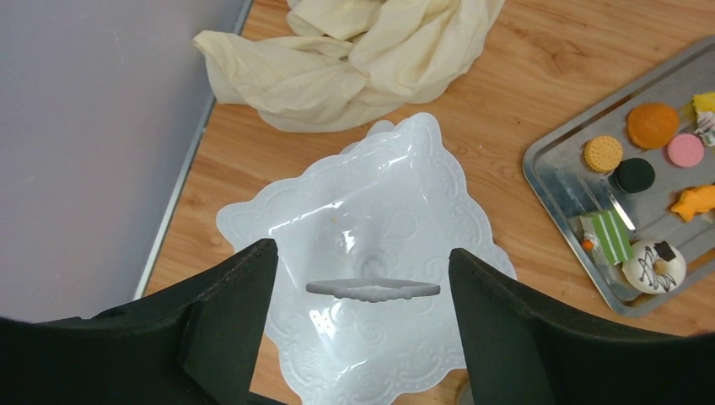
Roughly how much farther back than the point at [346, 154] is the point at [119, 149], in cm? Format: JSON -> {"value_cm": 18.2}
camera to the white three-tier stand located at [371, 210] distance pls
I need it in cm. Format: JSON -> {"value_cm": 22.0}
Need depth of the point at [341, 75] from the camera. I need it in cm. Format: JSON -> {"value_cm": 44.2}
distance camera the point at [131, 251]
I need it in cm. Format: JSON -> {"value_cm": 47.2}
